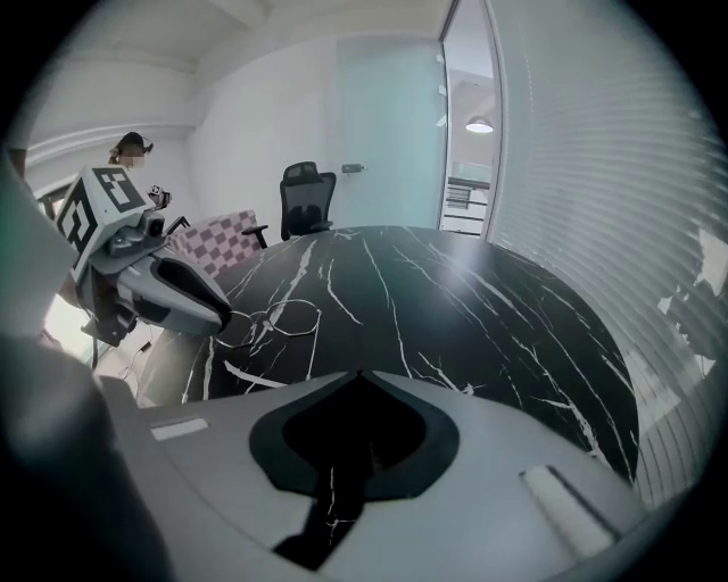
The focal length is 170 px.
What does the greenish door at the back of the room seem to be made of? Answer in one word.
Glass
Could you estimate how much farther pixel x=510, y=247 is from the camera than the round table at x=455, y=308, in mm? No need to be exact. Leave out the unit.
309
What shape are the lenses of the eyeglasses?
The lenses look rounded.
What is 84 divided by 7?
It is 12.
What's the camera depth reading for pixel x=491, y=257, in mm? No need to be exact. Leave out the unit.
353
Distance from camera: which is greater, pixel x=474, y=390 or pixel x=478, y=287?
pixel x=478, y=287
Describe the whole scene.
A wide-angle view shows a room with a black table marked with white veins, and a pair of thin-framed glasses lying on it. A gripper with black-and-white square markers is on the left, and part of another device fills the bottom of the view. Behind the table are an office chair, a checkered seat, a person in a dark cap and a pale green door.
